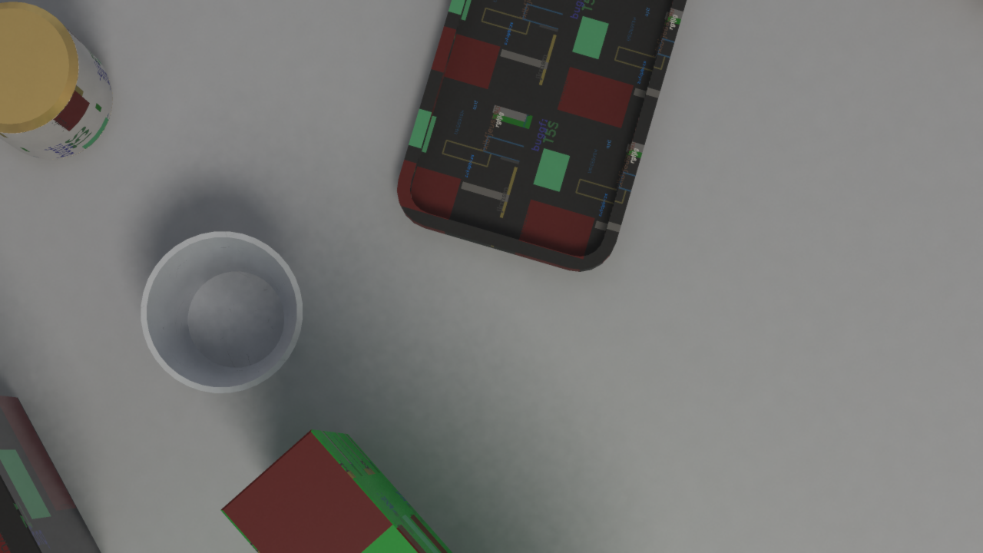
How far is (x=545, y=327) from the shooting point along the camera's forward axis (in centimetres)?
136.5

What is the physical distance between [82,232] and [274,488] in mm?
334

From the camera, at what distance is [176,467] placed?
53.51 inches

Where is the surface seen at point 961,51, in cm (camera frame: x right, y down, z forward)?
(25.6, -12.3, 137.5)

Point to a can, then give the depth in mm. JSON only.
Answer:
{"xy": [48, 85], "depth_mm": 1251}

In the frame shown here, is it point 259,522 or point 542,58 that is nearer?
point 259,522

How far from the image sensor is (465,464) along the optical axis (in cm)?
135.9

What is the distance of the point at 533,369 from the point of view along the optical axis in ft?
4.472

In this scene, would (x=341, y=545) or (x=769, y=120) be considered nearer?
(x=341, y=545)

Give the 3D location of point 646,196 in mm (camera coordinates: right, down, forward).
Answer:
(84, -44, 1369)

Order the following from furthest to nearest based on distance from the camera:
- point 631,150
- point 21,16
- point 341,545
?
1. point 631,150
2. point 21,16
3. point 341,545

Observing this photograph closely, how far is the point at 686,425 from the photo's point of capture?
1.361 m

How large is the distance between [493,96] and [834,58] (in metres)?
0.187

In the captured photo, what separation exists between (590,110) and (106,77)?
0.858 feet

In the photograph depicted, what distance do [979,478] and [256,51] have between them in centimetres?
45.5

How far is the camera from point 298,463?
108.3 centimetres

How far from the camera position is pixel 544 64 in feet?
4.499

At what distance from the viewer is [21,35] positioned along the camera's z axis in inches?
49.31
